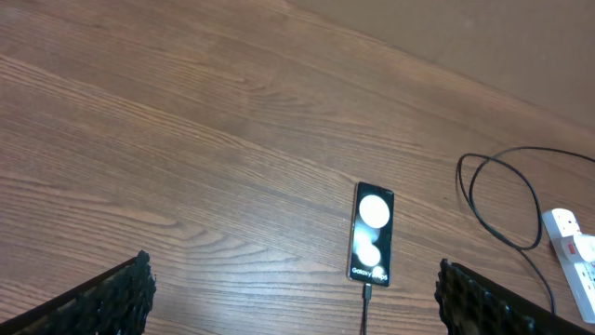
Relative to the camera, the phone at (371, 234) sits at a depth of 491 mm.
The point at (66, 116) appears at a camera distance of 443 mm.
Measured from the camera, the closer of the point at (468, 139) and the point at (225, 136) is the point at (225, 136).
